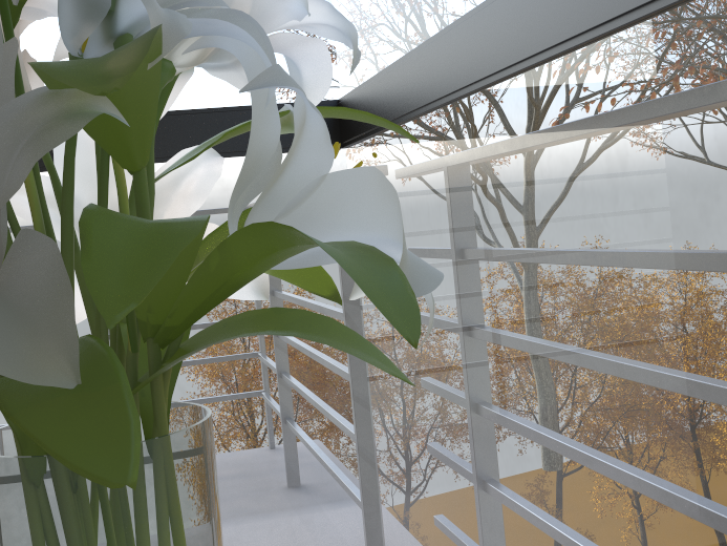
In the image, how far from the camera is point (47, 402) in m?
0.38

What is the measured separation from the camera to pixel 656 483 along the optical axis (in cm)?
454

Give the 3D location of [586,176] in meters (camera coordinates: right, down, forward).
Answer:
(0.68, -0.29, 2.85)

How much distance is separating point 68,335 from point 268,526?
6666 millimetres

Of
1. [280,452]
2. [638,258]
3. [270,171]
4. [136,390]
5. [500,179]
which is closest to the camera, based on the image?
[136,390]

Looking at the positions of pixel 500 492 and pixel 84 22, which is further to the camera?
pixel 500 492

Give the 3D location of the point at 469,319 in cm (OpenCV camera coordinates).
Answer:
(59, 26, 528)

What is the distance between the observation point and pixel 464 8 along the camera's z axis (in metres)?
3.08

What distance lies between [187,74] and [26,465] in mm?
299

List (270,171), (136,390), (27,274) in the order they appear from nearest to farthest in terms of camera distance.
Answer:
(27,274) < (136,390) < (270,171)

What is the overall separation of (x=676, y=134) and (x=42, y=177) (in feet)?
7.54

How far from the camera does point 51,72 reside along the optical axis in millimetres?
329

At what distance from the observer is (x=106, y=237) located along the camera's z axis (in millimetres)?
372

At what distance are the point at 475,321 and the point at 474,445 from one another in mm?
679

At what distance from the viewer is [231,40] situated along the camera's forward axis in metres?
0.54

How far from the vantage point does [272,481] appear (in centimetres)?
701

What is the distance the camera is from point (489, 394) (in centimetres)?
513

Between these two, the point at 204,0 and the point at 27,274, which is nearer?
the point at 27,274

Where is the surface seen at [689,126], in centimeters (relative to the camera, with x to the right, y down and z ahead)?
(91, -41, 262)

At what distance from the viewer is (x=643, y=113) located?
15.2 ft

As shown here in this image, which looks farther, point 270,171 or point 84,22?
point 270,171

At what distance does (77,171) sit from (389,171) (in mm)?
2876

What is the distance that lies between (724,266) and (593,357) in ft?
2.55
